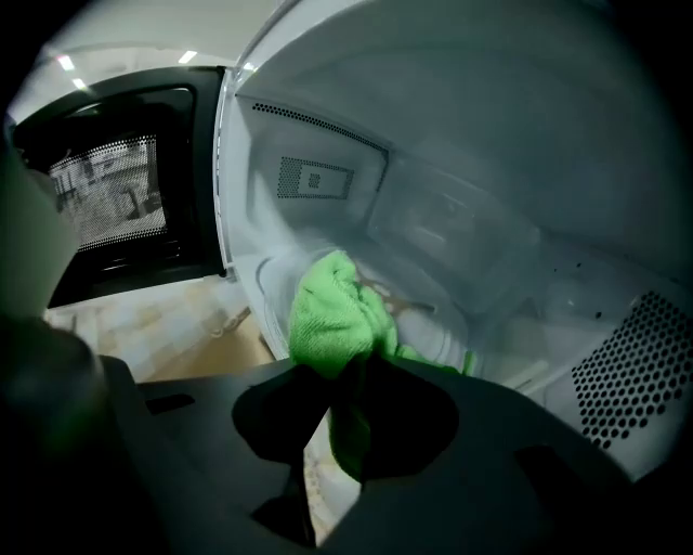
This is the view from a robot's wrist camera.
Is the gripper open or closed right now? The gripper is closed around a bunched green cloth.
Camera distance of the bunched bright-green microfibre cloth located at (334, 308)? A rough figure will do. roughly 9 centimeters
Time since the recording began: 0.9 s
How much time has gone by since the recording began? It has been 0.9 s since the recording began.
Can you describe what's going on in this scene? A dark gripper is holding a bright green cloth inside what looks like a white microwave. The appliance's black door is swung open to the left, and its pale interior has perforated vent panels. A light, patterned surface is visible below the door.
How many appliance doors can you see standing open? Just one
